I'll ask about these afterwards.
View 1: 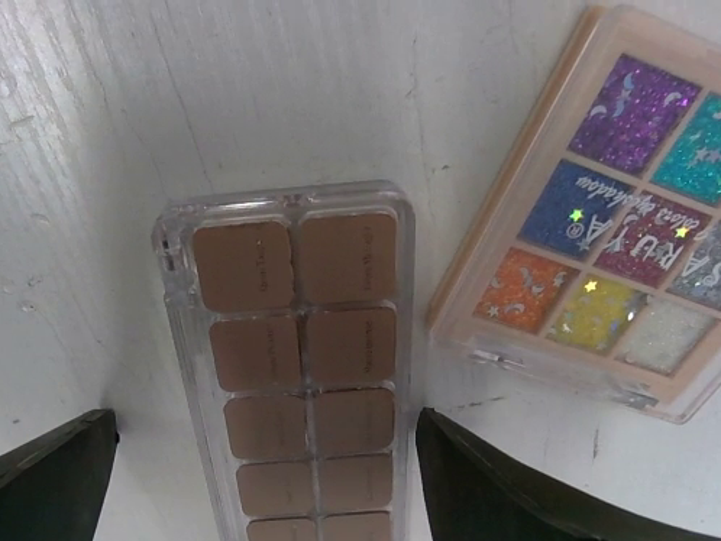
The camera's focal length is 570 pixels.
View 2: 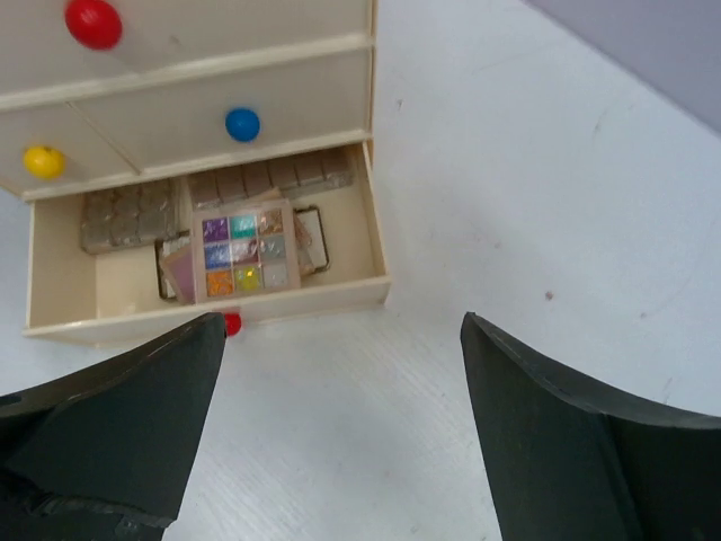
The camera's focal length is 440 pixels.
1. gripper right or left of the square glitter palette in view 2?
right
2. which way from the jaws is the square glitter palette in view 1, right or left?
right
